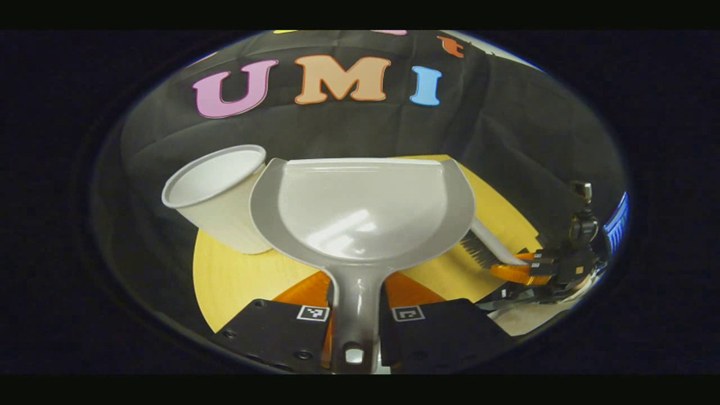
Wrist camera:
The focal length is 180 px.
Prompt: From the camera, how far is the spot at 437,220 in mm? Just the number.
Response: 164

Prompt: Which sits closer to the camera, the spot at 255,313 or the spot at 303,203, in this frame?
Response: spot at 255,313

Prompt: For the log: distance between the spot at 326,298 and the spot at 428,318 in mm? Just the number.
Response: 58

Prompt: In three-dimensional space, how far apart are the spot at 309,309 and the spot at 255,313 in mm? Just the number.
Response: 28

